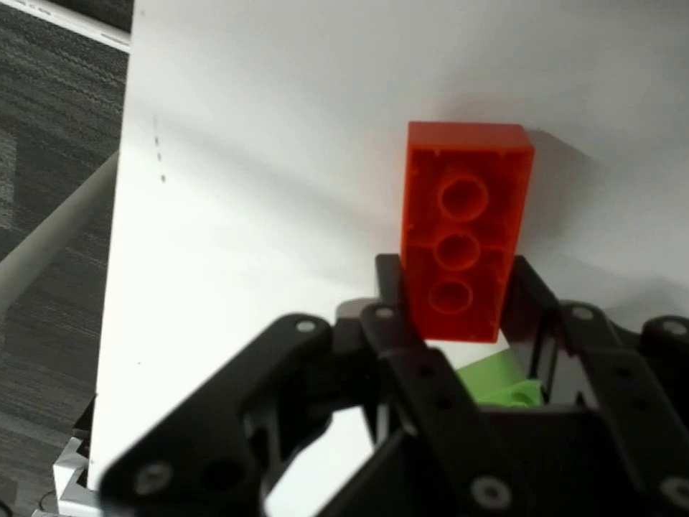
(1) Estimate how far from the lens the red brick near (463, 230) is. Measure in cm. Tell me briefly.
Solution: About 14.5 cm.
(2) Camera-to-point (507, 438) range, in cm? Tell me briefly.
Solution: About 8.8 cm from the camera.
(3) Which is at less depth: point (341, 215) or point (591, 309)? Tell me briefly.
Solution: Point (591, 309), it seems.
(4) I'd like to know how much farther point (233, 76) is than point (637, 39) from where the camera is. Measure in cm. Tell me briefly.
Solution: By about 2.3 cm.
(5) Length of the straight line joining the red brick near (463, 230) and point (233, 76), in cm? Tell me briefly.
Solution: 8.9 cm
